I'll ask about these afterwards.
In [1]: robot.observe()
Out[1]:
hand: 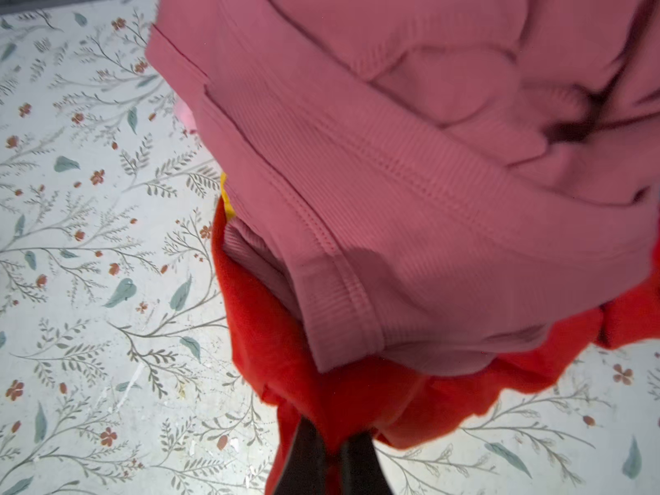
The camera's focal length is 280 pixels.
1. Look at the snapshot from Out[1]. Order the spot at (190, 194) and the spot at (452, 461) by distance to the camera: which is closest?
spot at (452, 461)
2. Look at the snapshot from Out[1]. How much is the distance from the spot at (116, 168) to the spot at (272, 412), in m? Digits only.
0.282
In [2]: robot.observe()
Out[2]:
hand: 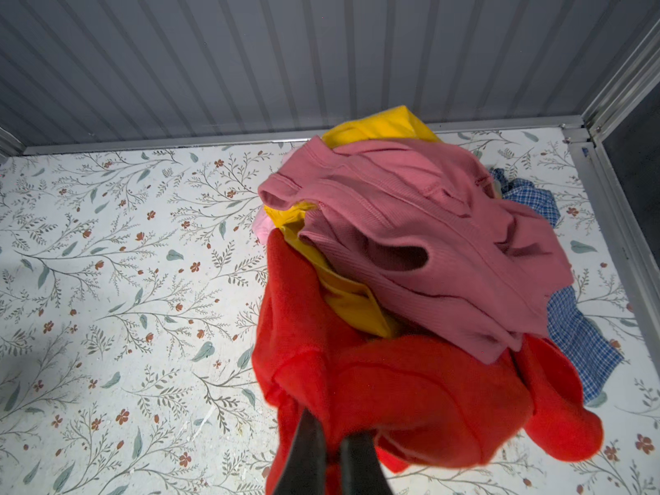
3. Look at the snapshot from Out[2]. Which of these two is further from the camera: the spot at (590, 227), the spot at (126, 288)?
spot at (126, 288)
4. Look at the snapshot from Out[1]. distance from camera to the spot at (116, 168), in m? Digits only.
0.299
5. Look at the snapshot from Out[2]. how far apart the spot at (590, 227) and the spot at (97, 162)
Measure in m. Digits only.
0.866
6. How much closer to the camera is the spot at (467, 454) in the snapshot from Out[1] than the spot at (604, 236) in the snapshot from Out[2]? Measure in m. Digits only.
0.184
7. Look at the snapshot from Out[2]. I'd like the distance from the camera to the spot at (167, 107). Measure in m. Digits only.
0.529
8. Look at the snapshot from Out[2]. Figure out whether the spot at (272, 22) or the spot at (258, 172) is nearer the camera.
spot at (272, 22)
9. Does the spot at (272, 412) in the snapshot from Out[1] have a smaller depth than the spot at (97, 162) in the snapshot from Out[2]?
Yes
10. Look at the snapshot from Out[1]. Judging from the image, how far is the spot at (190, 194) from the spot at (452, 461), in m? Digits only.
0.315
